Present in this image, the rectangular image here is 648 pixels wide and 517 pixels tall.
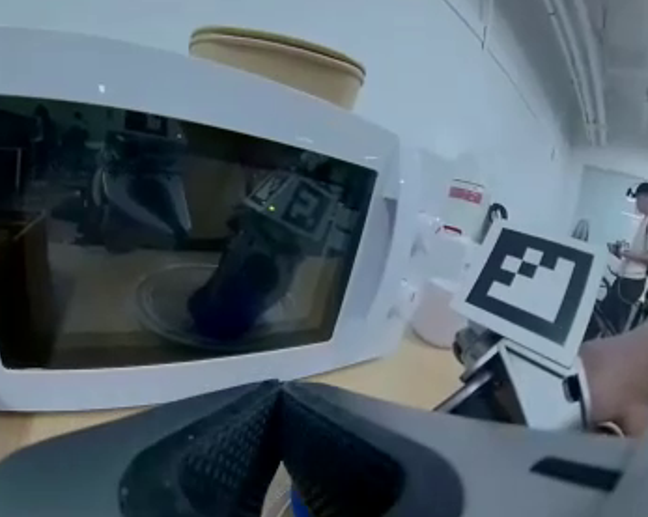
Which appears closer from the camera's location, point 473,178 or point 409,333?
point 409,333

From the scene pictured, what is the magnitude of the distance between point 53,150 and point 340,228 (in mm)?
204

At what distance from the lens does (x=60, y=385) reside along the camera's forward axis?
13.4 cm

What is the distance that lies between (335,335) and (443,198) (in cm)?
18.1

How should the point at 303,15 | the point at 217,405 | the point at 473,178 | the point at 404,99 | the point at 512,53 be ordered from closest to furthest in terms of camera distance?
1. the point at 217,405
2. the point at 303,15
3. the point at 404,99
4. the point at 473,178
5. the point at 512,53

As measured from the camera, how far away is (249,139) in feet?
0.524

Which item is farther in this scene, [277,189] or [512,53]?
[512,53]

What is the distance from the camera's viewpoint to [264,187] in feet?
0.588

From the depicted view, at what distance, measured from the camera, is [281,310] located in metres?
0.228

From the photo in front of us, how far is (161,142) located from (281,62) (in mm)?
128

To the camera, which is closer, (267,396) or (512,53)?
(267,396)

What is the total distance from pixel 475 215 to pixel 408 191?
146.2 cm

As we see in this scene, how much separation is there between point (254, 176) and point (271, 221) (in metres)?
0.035

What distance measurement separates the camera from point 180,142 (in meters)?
0.137

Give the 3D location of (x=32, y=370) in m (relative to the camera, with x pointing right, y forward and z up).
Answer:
(-0.183, 0.120, -0.078)

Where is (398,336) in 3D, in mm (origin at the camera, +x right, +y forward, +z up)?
(96, 356, -100)

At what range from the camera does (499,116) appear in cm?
182.6

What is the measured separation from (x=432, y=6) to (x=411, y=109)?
63.7 centimetres

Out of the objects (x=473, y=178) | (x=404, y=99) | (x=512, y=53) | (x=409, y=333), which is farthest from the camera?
(x=512, y=53)

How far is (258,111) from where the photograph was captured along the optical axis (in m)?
0.156

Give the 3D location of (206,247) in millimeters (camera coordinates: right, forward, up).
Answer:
(-76, 172, 7)

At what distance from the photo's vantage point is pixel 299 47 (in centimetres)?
19.6

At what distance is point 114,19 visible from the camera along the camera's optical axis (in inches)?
19.55
